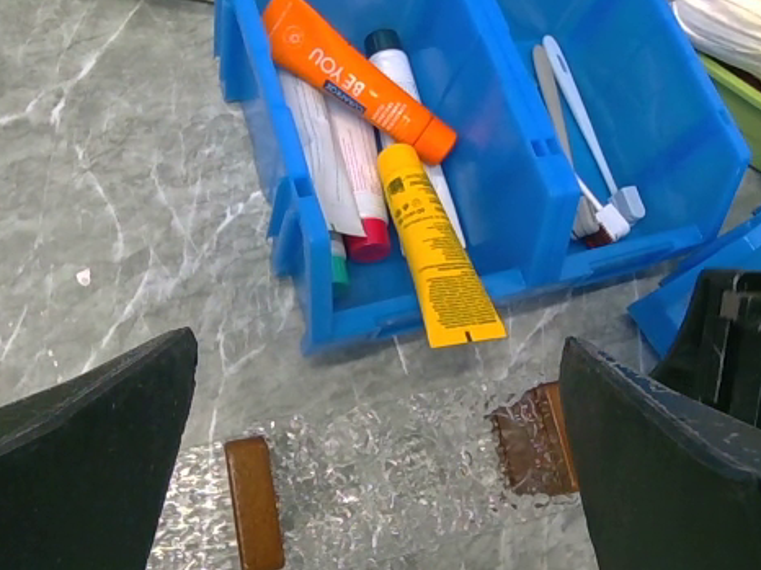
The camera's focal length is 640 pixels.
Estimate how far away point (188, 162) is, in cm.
42.7
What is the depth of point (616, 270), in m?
0.45
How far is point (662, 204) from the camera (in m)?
0.48
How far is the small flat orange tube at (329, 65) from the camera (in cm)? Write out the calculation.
Physical size ≈ 15.0 cm
Edges: (265, 9), (439, 162)
Size in the image = √((439 - 265)² + (162 - 9)²) = 232 px
Distance from the camera = focal length · physical size / size in the image = 640 · 15.0 / 232 = 41.4 cm
